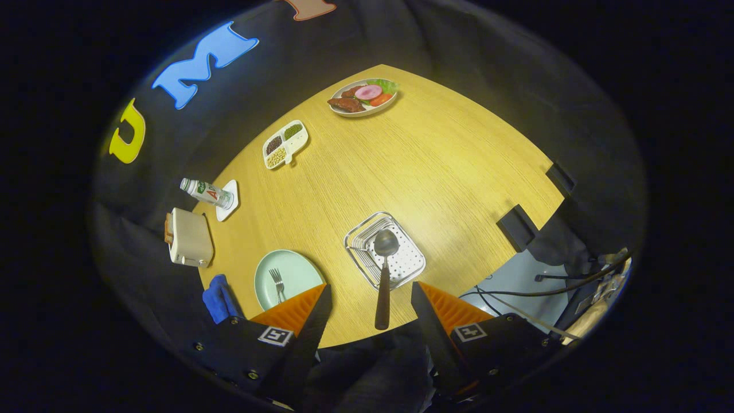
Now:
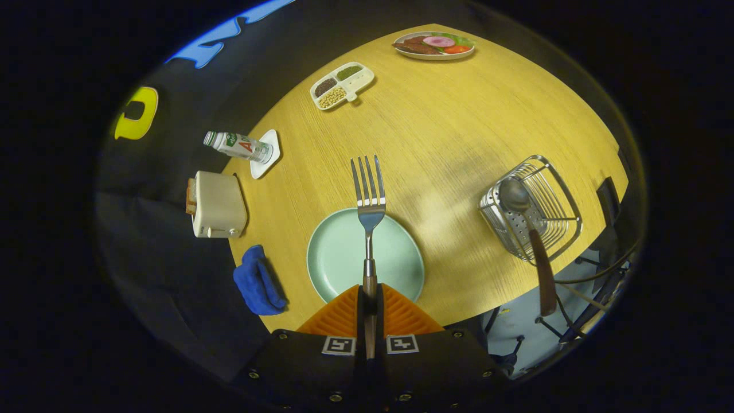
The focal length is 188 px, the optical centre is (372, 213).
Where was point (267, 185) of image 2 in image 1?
[229, 227]
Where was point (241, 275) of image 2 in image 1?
[208, 296]
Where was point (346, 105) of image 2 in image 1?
[285, 166]
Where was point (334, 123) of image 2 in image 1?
[276, 181]
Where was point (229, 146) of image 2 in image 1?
[199, 193]
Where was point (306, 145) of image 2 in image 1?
[256, 198]
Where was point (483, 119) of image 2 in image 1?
[380, 175]
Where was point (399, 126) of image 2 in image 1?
[318, 187]
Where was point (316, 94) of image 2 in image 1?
[267, 151]
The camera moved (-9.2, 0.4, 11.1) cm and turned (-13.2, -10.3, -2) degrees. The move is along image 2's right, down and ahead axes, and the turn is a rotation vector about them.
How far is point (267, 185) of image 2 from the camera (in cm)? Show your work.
Match in image 1: (229, 227)
Lens distortion: too large to triangulate
Estimated depth ~ 42.4 cm
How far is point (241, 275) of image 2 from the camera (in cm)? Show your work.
Match in image 1: (208, 296)
Lens distortion: too large to triangulate
Estimated depth ~ 34.5 cm
